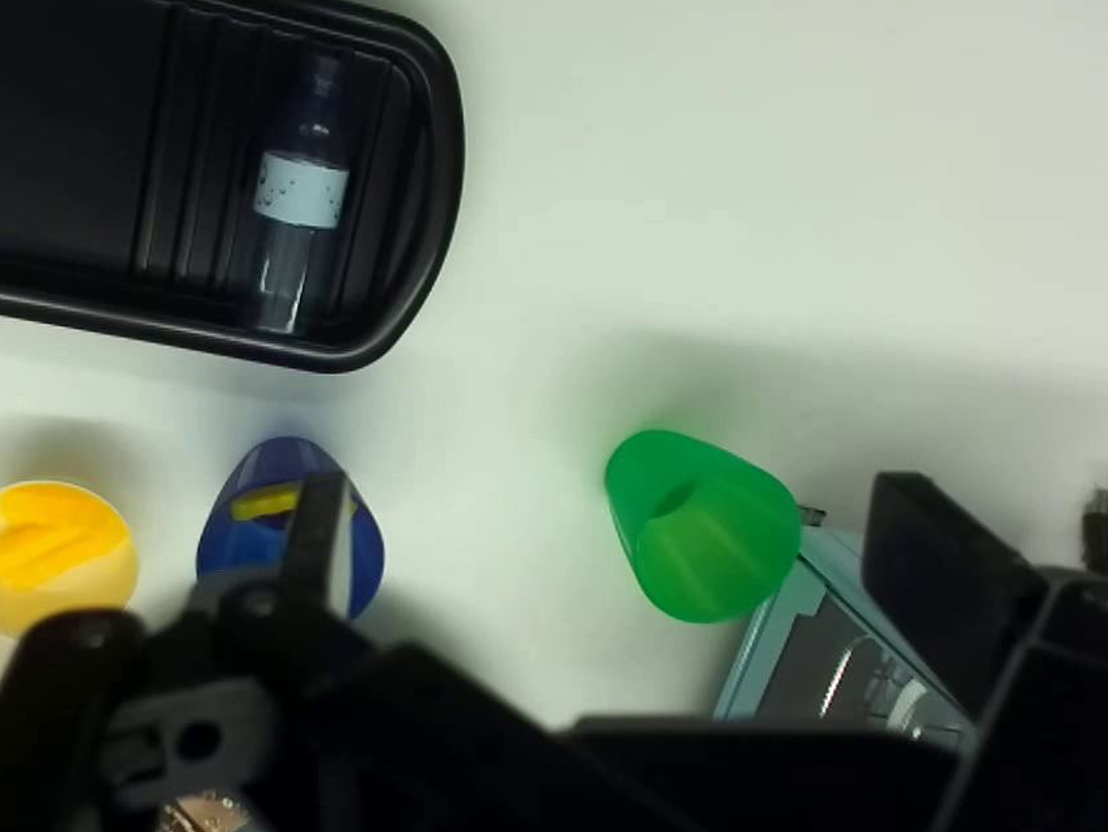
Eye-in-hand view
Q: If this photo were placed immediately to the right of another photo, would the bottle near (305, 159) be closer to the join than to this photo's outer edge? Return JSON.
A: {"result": "yes"}
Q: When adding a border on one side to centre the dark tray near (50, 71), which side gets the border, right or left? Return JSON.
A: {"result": "left"}
